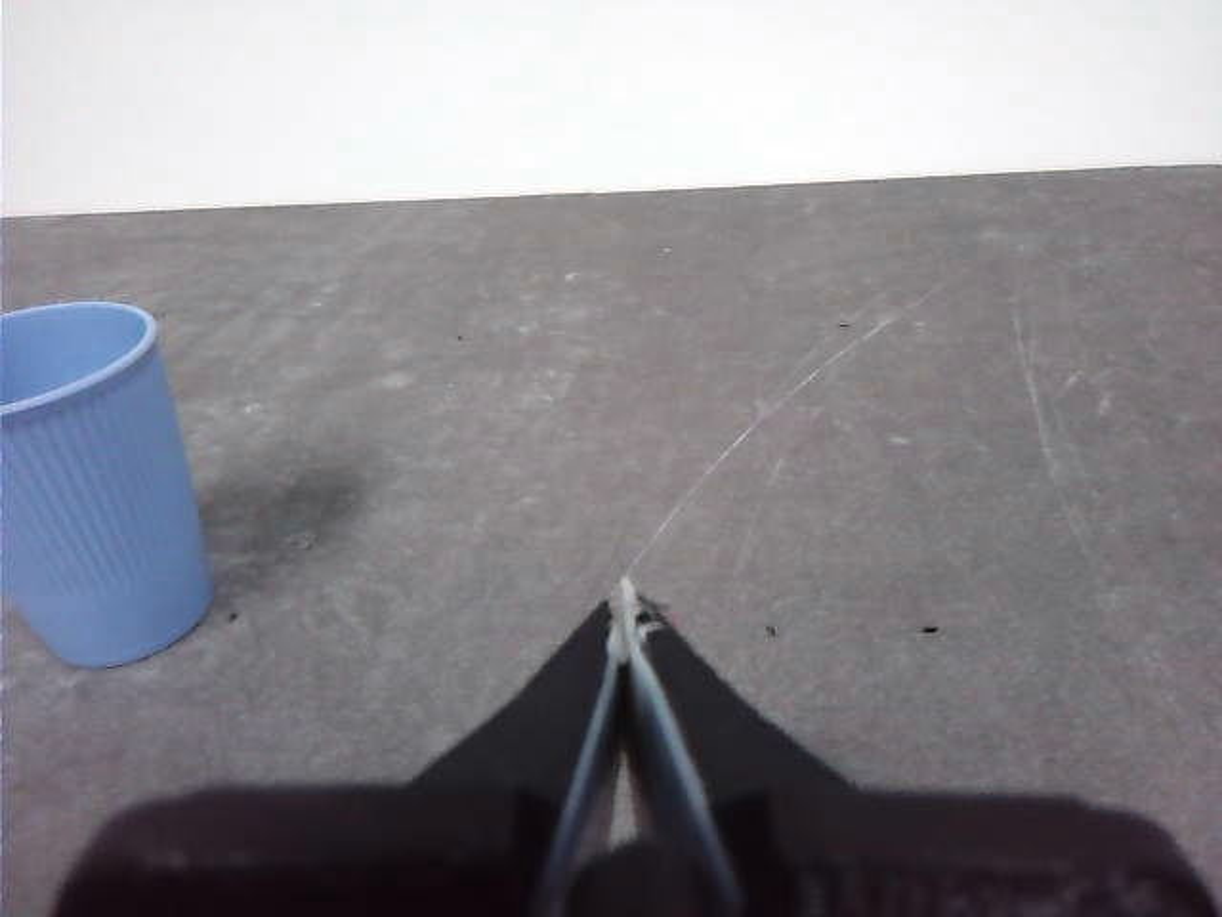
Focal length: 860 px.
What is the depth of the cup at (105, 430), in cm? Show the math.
Physical span ≈ 12.5 cm
Edge pixels: (105, 302), (105, 665)
Span in pixels = 665 - 302 = 363 px
Distance = focal length * physical span / span in pixels = 860 * 12.5 / 363 = 29.6 cm
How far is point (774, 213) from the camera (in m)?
0.66
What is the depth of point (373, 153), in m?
0.73
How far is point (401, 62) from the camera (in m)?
0.69
